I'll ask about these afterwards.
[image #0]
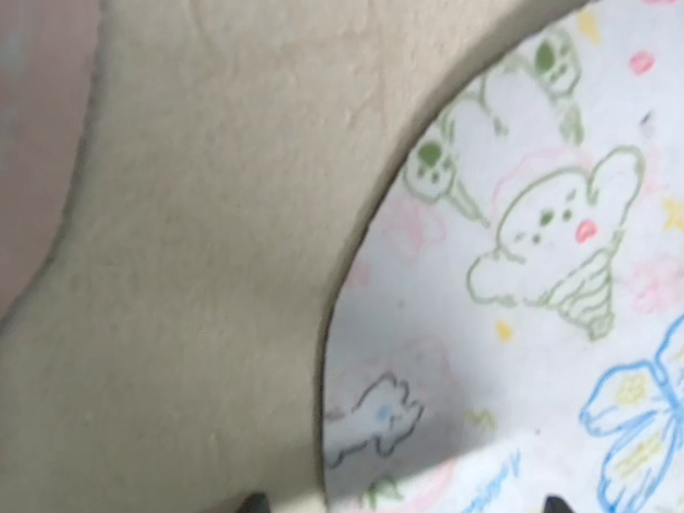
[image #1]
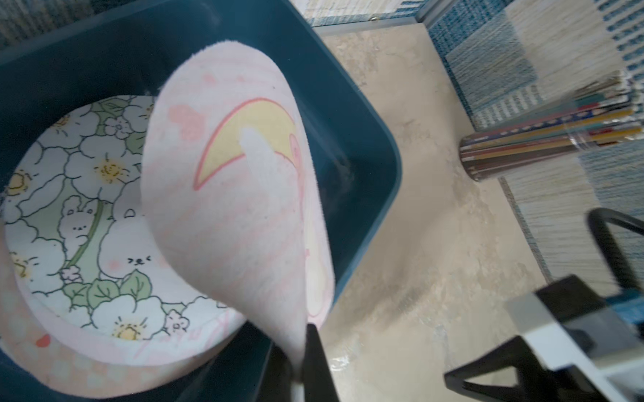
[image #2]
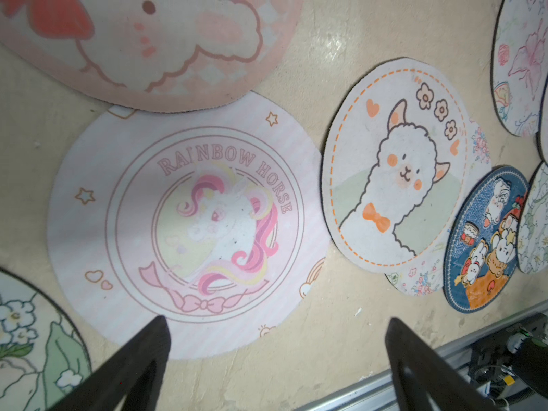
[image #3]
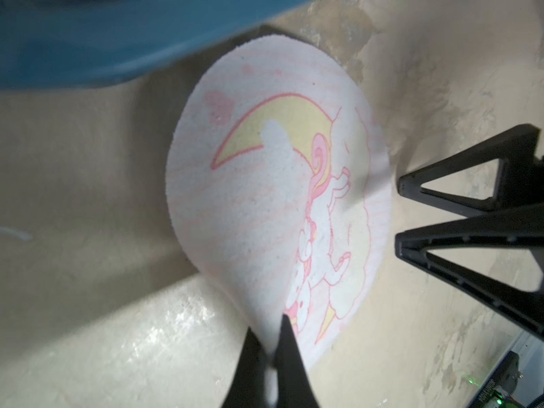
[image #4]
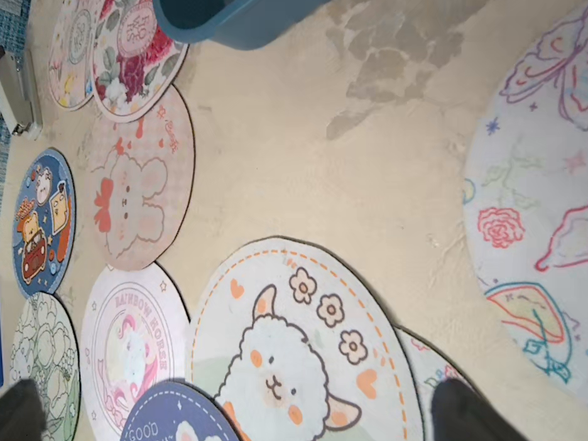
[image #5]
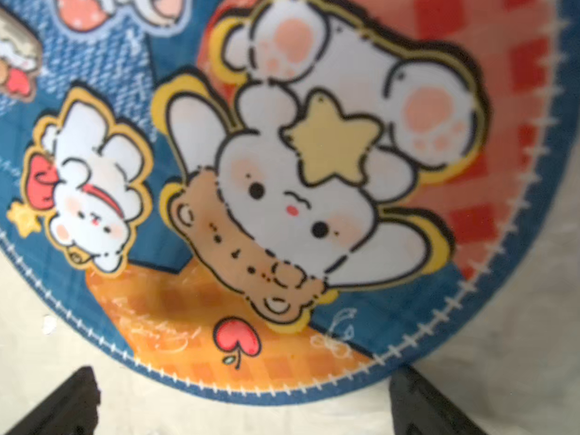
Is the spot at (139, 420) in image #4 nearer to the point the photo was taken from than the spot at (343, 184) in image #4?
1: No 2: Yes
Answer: 1
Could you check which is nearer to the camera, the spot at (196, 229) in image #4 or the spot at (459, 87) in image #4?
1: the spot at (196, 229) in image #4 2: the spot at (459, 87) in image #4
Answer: 2
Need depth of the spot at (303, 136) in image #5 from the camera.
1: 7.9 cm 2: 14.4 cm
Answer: 1
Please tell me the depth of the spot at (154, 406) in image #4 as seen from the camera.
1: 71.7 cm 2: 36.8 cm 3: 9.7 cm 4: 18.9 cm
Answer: 2
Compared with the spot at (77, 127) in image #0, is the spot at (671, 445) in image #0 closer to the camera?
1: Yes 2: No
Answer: 2
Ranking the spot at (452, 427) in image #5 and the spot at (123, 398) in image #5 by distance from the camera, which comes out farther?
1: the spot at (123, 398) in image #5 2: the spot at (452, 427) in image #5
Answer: 1
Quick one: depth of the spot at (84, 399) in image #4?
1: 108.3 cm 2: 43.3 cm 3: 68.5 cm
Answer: 2
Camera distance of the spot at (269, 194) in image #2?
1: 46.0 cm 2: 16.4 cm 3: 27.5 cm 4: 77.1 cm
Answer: 2
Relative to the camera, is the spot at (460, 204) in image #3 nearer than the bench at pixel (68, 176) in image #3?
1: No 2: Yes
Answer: 1
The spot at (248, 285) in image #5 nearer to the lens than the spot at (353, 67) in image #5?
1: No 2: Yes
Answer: 1
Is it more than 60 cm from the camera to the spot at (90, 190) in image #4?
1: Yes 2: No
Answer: 2
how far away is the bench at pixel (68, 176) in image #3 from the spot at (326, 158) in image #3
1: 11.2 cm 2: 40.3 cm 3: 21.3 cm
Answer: 1
